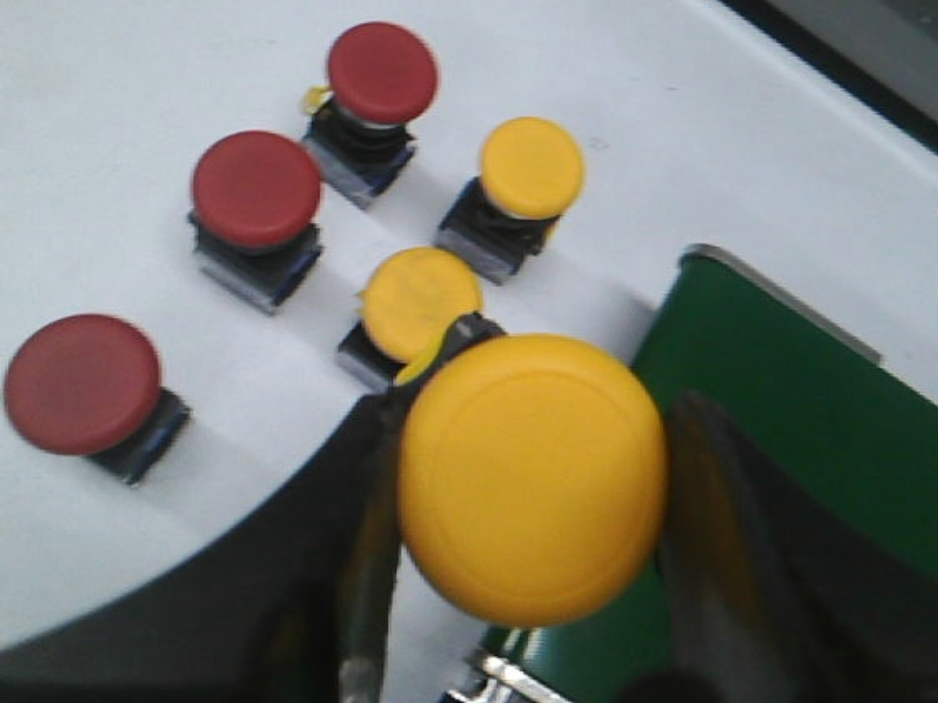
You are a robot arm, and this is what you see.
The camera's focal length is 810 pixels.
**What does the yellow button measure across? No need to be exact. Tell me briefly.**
Probably around 4 centimetres.

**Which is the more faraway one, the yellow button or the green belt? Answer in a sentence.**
The more distant is the green belt.

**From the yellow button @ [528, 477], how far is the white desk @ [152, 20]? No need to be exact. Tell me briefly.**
Just about 31 centimetres.

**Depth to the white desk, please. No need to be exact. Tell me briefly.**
Somewhere near 34 centimetres.

